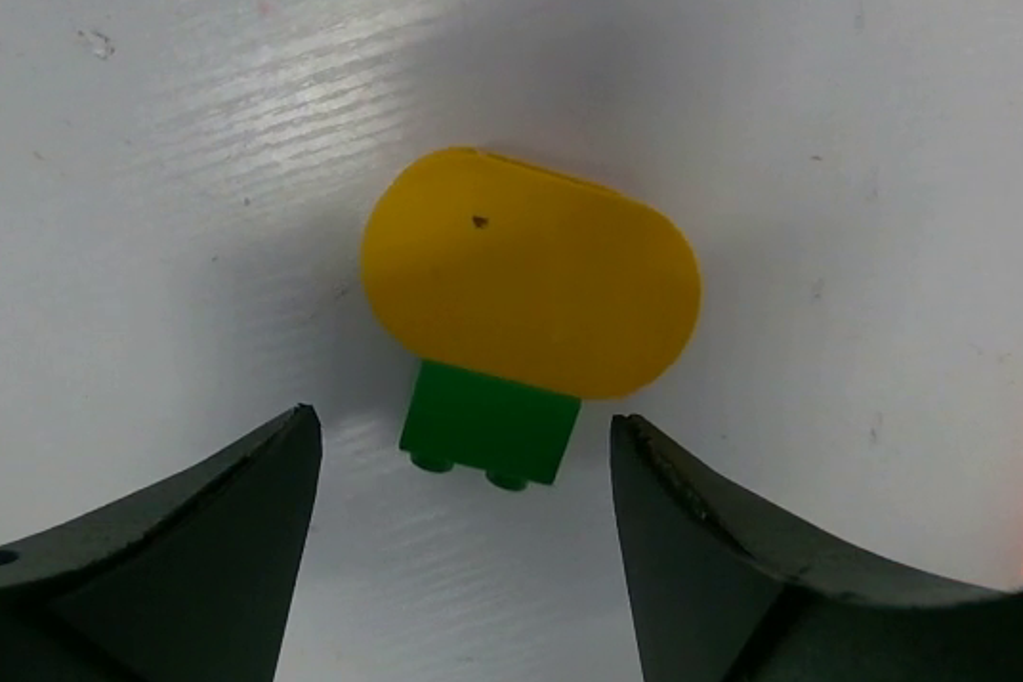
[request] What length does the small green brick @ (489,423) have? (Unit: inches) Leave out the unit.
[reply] 1.3
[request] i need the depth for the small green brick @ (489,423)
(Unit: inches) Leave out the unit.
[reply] 5.8
